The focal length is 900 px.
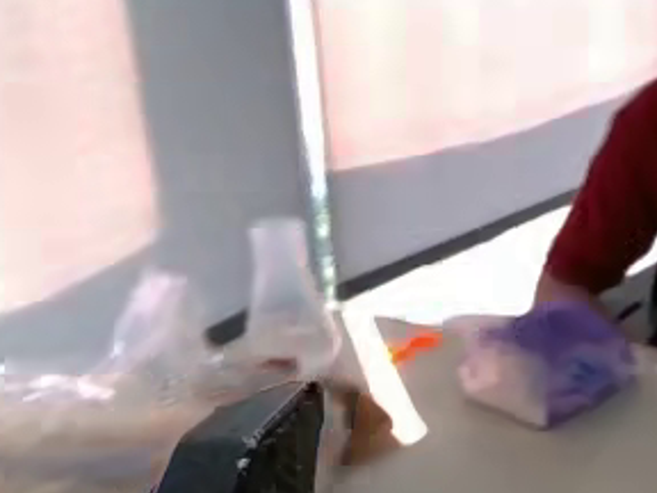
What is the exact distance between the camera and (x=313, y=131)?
122.8 centimetres

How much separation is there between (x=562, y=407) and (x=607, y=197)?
33.2 cm

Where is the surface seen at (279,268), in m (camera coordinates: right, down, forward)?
(-0.042, 0.020, 0.811)

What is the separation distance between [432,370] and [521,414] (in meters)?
0.13

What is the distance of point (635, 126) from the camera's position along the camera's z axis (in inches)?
35.87

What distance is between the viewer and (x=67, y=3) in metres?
0.95

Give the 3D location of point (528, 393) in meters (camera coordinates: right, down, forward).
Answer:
(0.152, 0.112, 0.675)

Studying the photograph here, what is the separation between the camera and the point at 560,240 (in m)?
0.97

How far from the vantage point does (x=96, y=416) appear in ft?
1.94

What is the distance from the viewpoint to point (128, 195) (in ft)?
3.37

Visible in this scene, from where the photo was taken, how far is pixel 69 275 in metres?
0.98

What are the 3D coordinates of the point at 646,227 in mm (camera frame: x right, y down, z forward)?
(331, -22, 919)

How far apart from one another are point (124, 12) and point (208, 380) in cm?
52.9

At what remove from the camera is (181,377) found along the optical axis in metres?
0.61

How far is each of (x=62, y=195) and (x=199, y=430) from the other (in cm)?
92.0

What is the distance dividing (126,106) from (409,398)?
0.47m

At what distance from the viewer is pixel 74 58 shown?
0.96 meters
